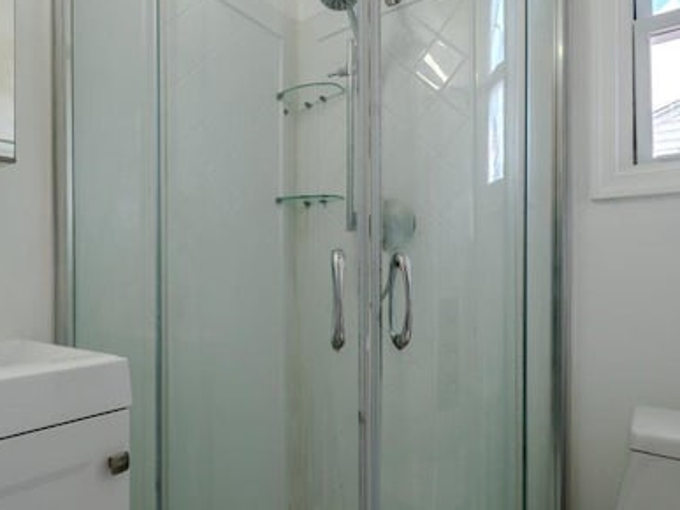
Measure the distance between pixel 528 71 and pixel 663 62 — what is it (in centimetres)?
52

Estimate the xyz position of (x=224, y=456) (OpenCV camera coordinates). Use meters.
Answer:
(-0.28, 0.47, 1.08)

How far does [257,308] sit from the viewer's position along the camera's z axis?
1099 millimetres

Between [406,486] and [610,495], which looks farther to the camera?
[610,495]

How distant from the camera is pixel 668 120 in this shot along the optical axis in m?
1.43

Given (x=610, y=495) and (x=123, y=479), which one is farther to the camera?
(x=610, y=495)

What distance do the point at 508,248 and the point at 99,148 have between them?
1009 millimetres

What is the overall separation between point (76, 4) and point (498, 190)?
112 cm

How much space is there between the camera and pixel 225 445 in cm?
108

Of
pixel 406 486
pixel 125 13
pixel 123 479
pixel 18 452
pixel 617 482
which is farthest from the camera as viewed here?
pixel 617 482

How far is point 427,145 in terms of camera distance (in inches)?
40.9

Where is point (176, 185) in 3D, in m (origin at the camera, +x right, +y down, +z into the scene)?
(-0.37, -0.15, 1.05)

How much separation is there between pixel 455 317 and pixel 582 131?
30.4 inches

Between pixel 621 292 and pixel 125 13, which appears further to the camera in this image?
pixel 621 292

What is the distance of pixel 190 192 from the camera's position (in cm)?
106

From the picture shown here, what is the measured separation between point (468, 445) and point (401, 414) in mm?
197

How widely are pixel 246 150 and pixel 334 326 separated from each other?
470 millimetres

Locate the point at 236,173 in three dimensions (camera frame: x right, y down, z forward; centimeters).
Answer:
(-25, -19, 111)

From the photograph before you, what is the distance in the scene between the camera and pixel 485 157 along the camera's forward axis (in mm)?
1074

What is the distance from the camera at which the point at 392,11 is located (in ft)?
3.25

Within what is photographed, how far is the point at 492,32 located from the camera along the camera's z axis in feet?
3.56

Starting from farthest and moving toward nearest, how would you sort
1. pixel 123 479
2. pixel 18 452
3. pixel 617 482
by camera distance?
pixel 617 482 → pixel 123 479 → pixel 18 452

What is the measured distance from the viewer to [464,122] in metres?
1.06
